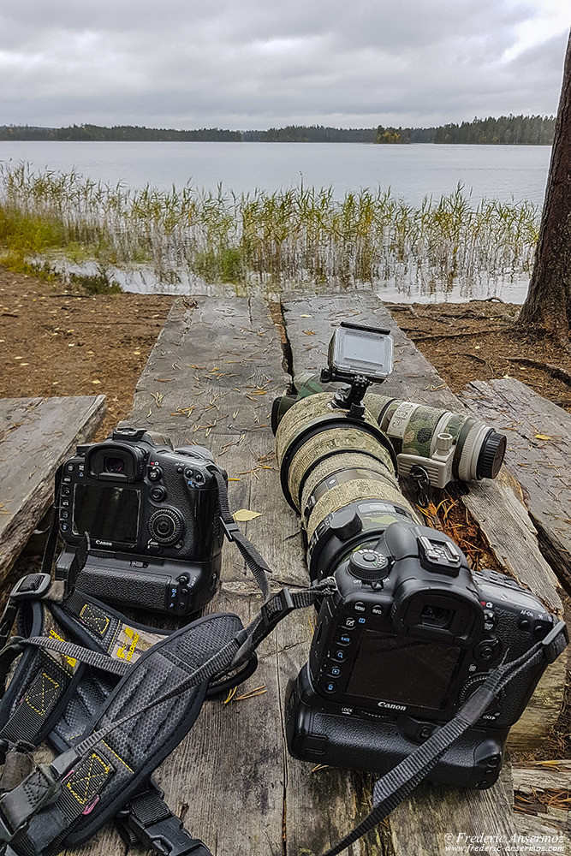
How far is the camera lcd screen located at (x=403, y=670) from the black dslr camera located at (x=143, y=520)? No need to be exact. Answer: The distance separating the camera lcd screen located at (x=403, y=670) and the black dslr camera located at (x=143, y=520) is roughly 25 cm.
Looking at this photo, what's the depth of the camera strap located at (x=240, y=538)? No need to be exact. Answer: Relative to the camera, the camera strap located at (x=240, y=538) sits at a depth of 60 cm.
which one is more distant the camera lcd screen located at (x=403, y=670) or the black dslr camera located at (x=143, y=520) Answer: As for the camera lcd screen located at (x=403, y=670) and the black dslr camera located at (x=143, y=520), the farther away is the black dslr camera.
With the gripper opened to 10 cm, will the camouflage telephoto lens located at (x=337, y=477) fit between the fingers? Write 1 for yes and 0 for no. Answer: 0
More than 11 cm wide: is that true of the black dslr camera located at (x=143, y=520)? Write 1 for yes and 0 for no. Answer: 1
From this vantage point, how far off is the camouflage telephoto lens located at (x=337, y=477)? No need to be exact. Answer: The range from the camera to the camouflage telephoto lens located at (x=337, y=477) is 63 cm.
